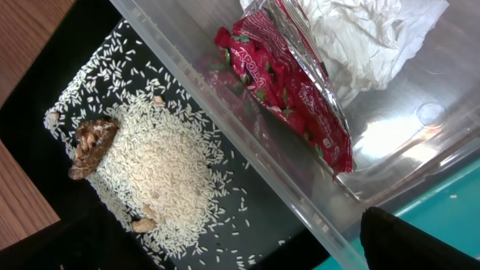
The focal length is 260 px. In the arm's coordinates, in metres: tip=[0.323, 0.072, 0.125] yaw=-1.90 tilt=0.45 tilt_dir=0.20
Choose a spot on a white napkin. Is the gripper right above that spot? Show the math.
White napkin: pixel (374, 19)
Spot straight below the gripper: (271, 154)
Gap right in the image ≈ 0.066 m
Gap up in the image ≈ 0.095 m
Image right, in the arm's axes = (cos(yaw), sin(yaw)) = (cos(-1.90), sin(-1.90)) = (-0.323, -0.946)
Image up, in the arm's axes = (-sin(yaw), cos(yaw)) = (0.946, -0.323)
Move = gap right × image right + gap up × image up = 0.066 × (-0.323, -0.946) + 0.095 × (0.946, -0.323) = (0.069, -0.093) m
Target = tip + move = (0.323, 0.072) + (0.069, -0.093) = (0.392, -0.021) m
Length of the move = √(0.069² + (-0.093)²) = 0.116 m
Lined up (within 0.02 m)? 0.116 ≥ 0.02, so no
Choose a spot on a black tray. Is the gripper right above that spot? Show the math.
Black tray: pixel (89, 22)
Spot straight below the gripper: (271, 154)
Gap right in the image ≈ -0.159 m
Gap up in the image ≈ 0.110 m
Image right, in the arm's axes = (cos(yaw), sin(yaw)) = (cos(-1.90), sin(-1.90)) = (-0.323, -0.946)
Image up, in the arm's axes = (-sin(yaw), cos(yaw)) = (0.946, -0.323)
Move = gap right × image right + gap up × image up = -0.159 × (-0.323, -0.946) + 0.110 × (0.946, -0.323) = (0.155, 0.115) m
Target = tip + move = (0.323, 0.072) + (0.155, 0.115) = (0.478, 0.187) m
Length of the move = √(0.155² + 0.115²) = 0.193 m
Lined up (within 0.02 m)? 0.193 ≥ 0.02, so no
